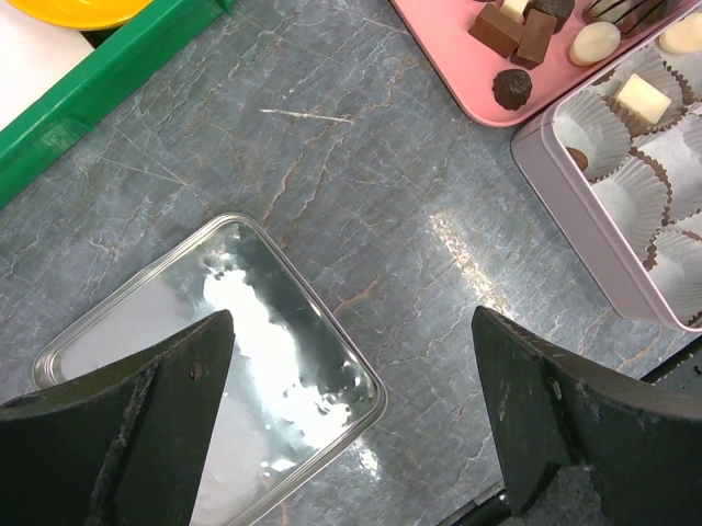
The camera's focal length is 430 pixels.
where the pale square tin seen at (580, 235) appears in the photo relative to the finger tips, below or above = above
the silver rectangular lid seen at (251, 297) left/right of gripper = left
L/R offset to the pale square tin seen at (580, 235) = right: 16.6 cm
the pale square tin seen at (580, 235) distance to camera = 31.3 cm
